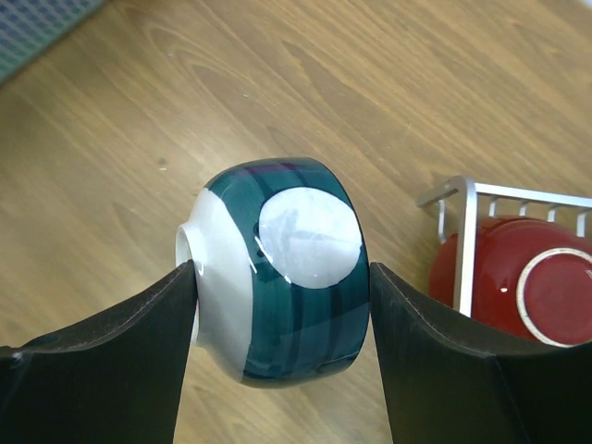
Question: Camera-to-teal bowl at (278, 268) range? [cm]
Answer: Approx. 13.2cm

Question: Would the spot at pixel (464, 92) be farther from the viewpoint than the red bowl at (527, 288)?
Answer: Yes

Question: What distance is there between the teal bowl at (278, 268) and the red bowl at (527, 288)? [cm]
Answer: Approx. 16.4cm

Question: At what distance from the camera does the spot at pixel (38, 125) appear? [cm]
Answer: Approx. 33.9cm

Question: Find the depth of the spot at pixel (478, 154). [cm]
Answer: Approx. 33.4cm

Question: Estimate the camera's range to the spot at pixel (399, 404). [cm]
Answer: Approx. 10.3cm

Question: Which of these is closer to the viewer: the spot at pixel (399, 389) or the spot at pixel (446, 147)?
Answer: The spot at pixel (399, 389)

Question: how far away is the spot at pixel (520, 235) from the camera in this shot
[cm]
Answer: Approx. 23.0cm

